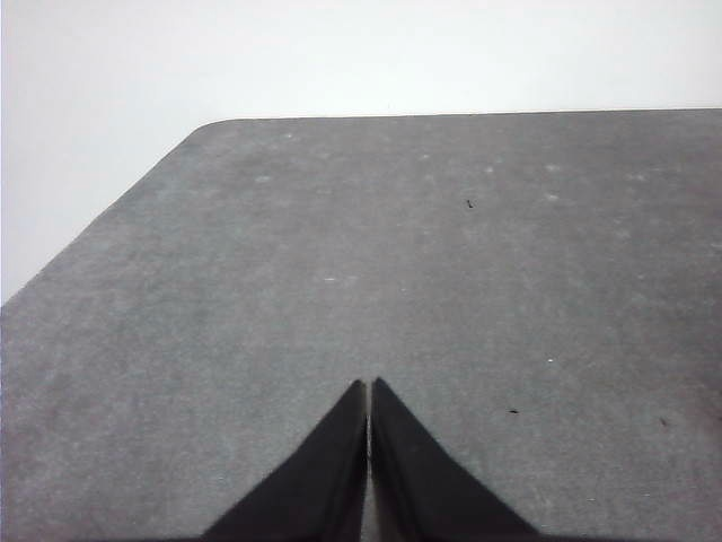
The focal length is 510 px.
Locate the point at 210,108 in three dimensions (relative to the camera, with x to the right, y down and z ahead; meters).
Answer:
(-0.221, -0.225, 0.712)

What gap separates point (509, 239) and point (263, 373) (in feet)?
0.744

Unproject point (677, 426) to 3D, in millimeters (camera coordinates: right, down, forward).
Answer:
(151, 76, 253)

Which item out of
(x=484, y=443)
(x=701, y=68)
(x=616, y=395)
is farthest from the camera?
(x=701, y=68)

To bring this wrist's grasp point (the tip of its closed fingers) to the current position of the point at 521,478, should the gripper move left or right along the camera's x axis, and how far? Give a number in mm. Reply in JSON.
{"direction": "right", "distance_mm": 68}

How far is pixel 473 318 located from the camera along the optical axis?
32.9 centimetres

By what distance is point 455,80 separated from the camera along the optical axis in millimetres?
680

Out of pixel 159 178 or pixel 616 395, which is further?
pixel 159 178

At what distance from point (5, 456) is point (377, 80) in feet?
1.918

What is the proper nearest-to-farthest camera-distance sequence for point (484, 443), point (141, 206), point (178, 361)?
point (484, 443) < point (178, 361) < point (141, 206)

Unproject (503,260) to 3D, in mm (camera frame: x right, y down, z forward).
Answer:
(101, -9, 387)

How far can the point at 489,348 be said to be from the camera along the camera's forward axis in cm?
30.6

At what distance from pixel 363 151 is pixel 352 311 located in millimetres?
305

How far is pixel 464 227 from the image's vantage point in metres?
0.433

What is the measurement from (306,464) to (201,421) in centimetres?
20.4

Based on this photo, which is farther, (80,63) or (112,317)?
(80,63)

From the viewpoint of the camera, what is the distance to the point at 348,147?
610 mm

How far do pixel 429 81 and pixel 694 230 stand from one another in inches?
15.42

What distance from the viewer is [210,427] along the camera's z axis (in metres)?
0.263

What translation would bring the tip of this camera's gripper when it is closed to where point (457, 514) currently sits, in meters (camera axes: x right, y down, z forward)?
(0.011, 0.004, -0.053)

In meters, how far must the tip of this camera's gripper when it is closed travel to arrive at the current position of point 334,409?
0.019

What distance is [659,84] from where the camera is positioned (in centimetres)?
67.3

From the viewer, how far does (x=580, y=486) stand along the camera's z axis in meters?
0.228

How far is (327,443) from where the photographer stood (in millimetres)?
91

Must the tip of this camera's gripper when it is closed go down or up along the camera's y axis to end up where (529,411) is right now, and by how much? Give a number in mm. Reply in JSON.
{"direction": "down", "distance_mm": 42}

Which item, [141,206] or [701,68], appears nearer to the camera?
[141,206]

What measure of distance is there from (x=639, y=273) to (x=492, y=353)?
14.3cm
